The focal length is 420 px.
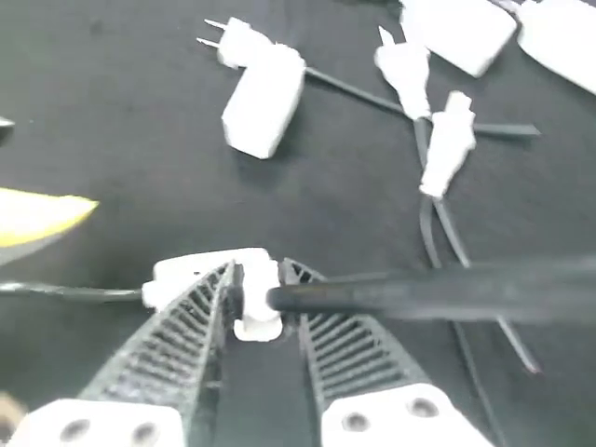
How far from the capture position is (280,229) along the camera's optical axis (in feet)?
0.694

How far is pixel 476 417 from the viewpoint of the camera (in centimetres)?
18.2

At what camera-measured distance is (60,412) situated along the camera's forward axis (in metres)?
0.073

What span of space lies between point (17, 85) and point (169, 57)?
0.089m

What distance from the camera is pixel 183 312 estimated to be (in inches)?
4.04

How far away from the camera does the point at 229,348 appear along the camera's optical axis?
0.196 m

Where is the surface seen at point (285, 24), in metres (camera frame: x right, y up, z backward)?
(-0.004, 0.113, -0.249)

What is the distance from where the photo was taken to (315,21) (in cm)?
24.8

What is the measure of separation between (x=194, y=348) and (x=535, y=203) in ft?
0.612

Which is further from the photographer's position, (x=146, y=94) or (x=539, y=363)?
(x=146, y=94)

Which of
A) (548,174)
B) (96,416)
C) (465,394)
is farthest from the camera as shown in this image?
(548,174)

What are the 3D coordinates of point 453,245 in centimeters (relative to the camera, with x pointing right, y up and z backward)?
(7.7, -1.4, -20.4)

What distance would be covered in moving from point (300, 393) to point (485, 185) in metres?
0.135

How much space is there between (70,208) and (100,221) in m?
0.044

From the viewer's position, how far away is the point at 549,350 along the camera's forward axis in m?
0.189

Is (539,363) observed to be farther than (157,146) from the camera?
No

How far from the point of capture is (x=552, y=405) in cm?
18.2

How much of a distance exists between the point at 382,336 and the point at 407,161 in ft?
0.469

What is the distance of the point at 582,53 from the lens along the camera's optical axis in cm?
21.6

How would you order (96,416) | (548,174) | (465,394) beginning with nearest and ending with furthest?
1. (96,416)
2. (465,394)
3. (548,174)

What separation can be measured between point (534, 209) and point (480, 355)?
0.076m

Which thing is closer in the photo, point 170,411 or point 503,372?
point 170,411

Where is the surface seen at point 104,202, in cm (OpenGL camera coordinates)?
(-9.7, 0.8, -22.0)
